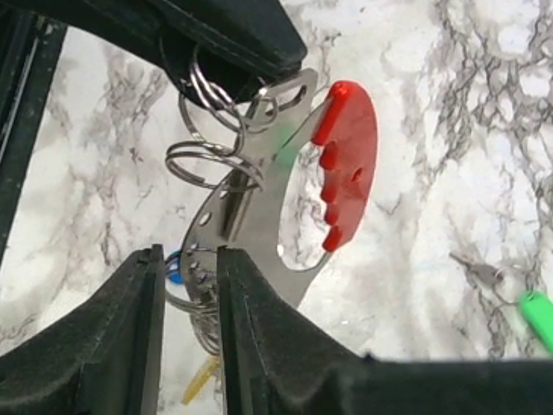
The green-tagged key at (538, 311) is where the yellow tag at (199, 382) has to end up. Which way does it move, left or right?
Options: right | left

right

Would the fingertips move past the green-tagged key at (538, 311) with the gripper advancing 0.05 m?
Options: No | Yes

No

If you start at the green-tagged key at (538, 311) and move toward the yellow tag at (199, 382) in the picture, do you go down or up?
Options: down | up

down

